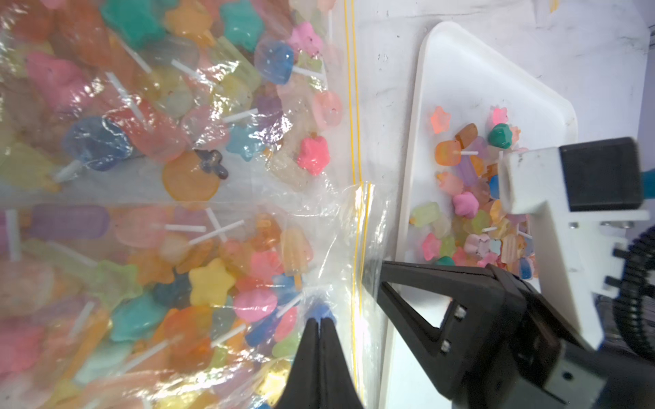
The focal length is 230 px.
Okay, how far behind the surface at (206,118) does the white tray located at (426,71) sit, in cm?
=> 7.2
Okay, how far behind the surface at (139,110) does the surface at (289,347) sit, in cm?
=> 3.1
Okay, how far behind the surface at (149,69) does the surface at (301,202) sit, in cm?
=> 4.4
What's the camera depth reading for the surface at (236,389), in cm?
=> 12.7
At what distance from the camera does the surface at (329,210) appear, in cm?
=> 16.0
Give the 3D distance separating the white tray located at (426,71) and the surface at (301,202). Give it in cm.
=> 15.2
